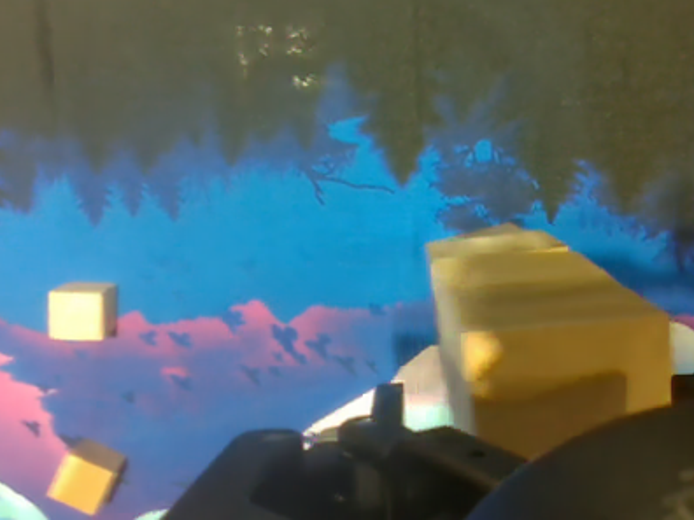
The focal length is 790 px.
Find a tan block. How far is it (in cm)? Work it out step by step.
Pixel: (93, 466)
Edges: (60, 464), (114, 489)
Span in pixels = sqrt((114 - 60)**2 + (489 - 464)**2) = 60 px
True span ~ 3.6 cm
Distance = focal length * true span / span in pixels = 790 * 3.6 / 60 = 47.4 cm
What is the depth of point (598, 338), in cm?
21.6
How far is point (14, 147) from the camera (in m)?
0.493
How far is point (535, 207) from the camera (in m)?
0.511
